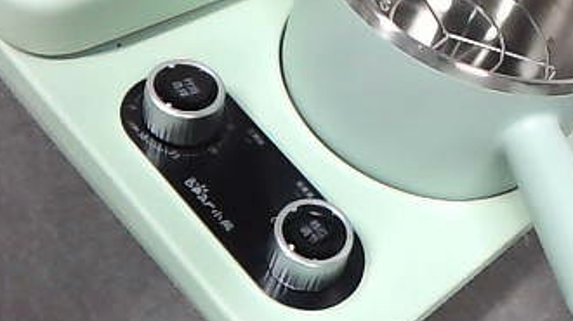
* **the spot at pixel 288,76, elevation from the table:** 6 cm
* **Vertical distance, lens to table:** 34 cm
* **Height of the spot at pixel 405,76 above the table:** 12 cm
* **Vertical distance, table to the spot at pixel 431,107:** 11 cm
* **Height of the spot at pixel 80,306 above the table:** 0 cm
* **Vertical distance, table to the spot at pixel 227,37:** 6 cm
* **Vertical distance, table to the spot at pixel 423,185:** 6 cm
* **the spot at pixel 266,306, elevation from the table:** 6 cm
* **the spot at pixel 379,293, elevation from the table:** 5 cm
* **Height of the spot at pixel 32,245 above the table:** 0 cm
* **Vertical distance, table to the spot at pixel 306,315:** 5 cm
